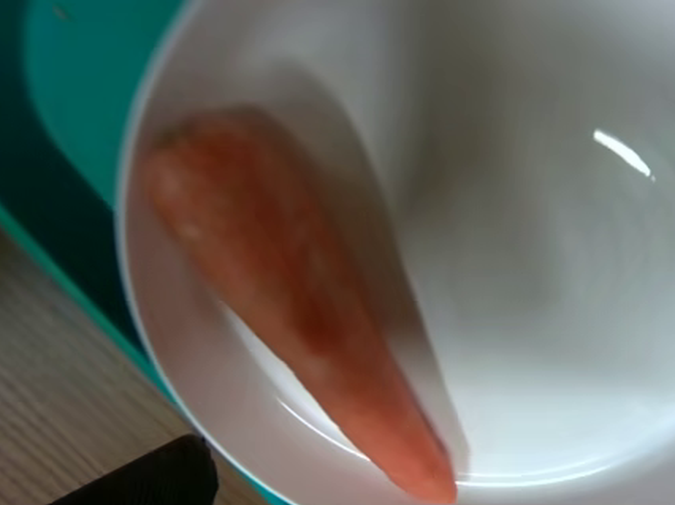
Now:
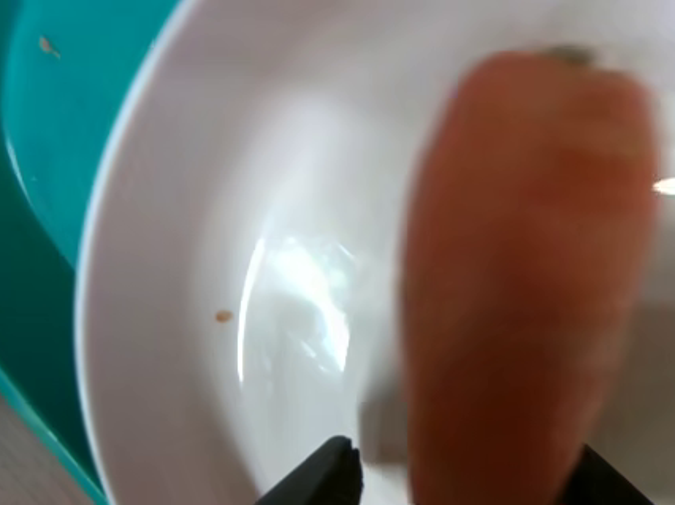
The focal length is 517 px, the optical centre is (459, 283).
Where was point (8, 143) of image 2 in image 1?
[31, 94]
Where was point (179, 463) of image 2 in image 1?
[186, 322]
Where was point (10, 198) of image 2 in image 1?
[38, 133]
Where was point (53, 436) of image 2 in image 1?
[92, 306]
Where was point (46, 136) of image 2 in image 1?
[63, 86]
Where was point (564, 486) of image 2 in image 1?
on the gripper
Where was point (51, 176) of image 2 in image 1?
[68, 116]
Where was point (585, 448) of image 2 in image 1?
on the gripper
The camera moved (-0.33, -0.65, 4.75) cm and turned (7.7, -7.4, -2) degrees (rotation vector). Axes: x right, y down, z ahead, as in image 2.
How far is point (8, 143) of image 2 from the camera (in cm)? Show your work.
Match in image 1: (31, 94)
Lens distortion: too large to triangulate
Depth by eye ≈ 9.0 cm
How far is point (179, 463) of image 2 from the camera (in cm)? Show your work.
Match in image 1: (186, 322)
Lens distortion: small
Without the rotation = (186, 322) rotated by (-7.7, 7.4, 2) degrees = (260, 381)
Shift in y = 381 - 463 = -82 px
Pixels from centre = 381 - 283 = 98 px
Depth = (focal length · move down - pixels from centre · move ahead) / shift = (517 · (-0.65) - 98 · 4.75) / (-82) = (-336.05 - 465.5) / (-82) = -801.55 / (-82) = 9.8 cm
